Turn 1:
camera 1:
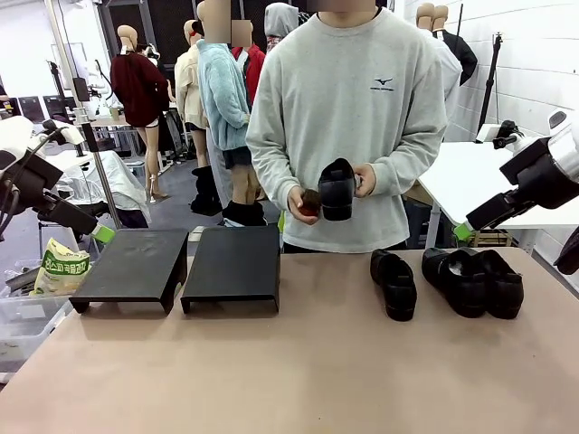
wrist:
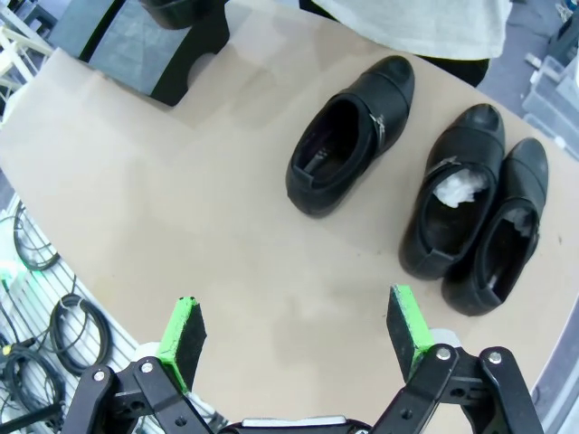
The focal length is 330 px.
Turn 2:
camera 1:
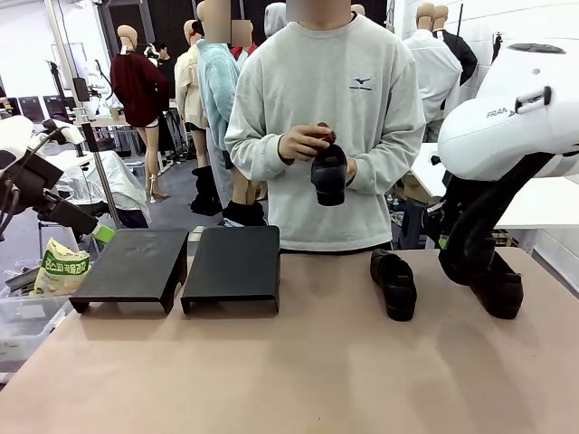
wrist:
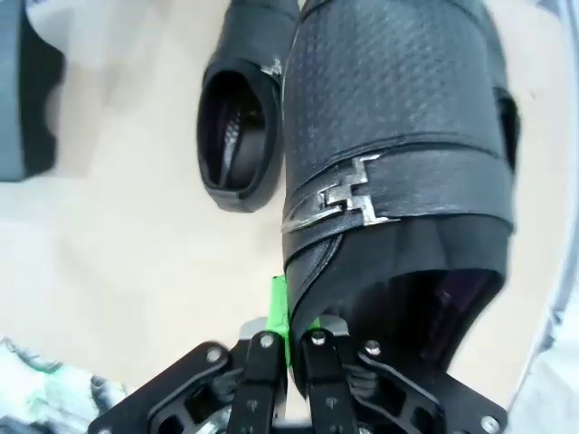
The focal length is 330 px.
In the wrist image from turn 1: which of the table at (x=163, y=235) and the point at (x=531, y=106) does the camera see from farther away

The point at (x=531, y=106).

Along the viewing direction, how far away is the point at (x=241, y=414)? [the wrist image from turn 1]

Approximately 37.2 cm.

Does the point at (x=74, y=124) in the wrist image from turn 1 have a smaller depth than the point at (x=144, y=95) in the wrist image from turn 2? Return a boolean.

False

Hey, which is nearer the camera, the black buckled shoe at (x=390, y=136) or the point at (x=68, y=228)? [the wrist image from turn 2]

The black buckled shoe at (x=390, y=136).

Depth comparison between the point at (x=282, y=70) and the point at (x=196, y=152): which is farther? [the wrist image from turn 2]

The point at (x=196, y=152).

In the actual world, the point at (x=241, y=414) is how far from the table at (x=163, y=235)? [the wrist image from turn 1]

Approximately 26.7 cm.

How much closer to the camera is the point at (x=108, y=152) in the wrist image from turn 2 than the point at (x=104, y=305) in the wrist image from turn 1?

7.9 cm.

